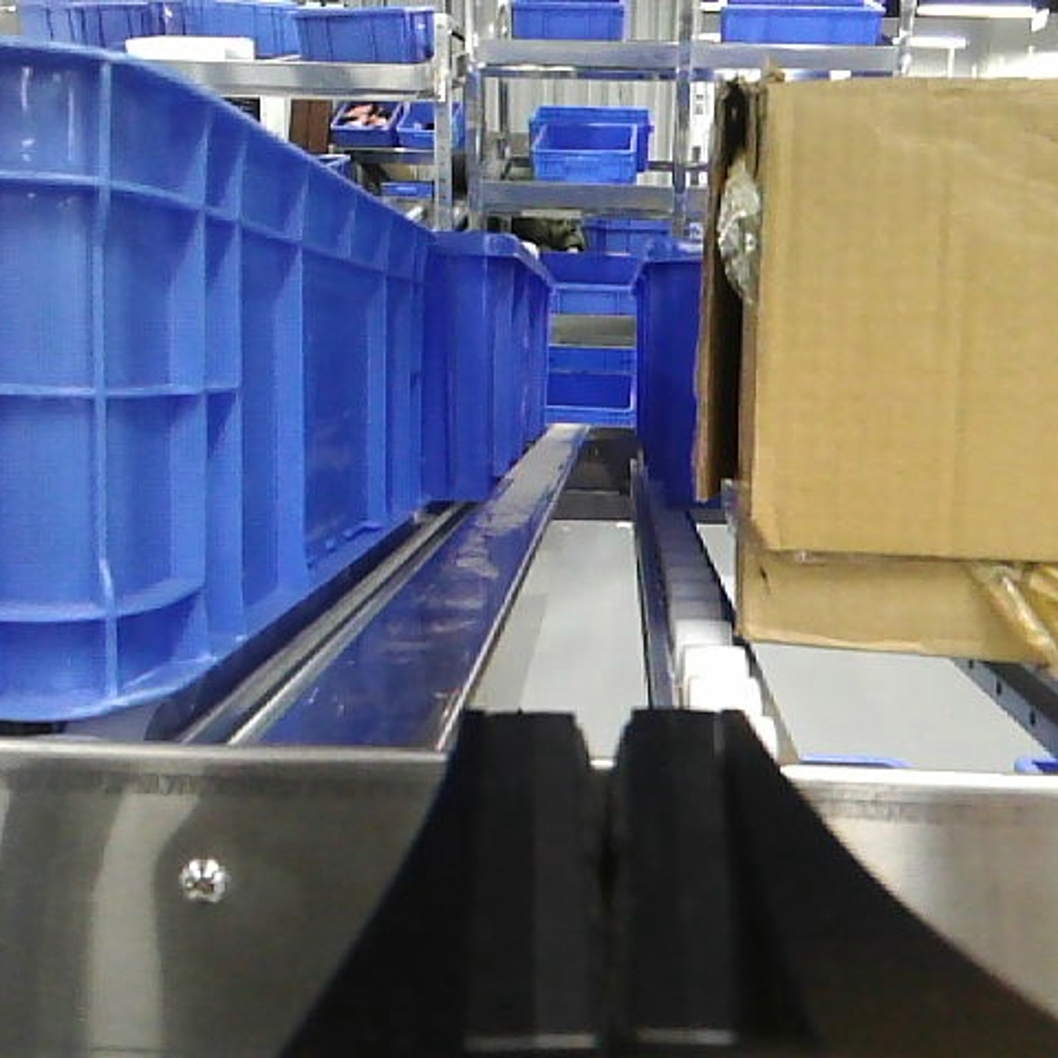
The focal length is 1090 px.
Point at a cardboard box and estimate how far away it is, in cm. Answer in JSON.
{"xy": [999, 331], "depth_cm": 35.8}
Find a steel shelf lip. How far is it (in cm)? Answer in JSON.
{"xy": [120, 884], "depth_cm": 22.4}
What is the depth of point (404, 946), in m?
0.08
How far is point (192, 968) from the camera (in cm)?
21.7
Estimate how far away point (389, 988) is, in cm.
7.3
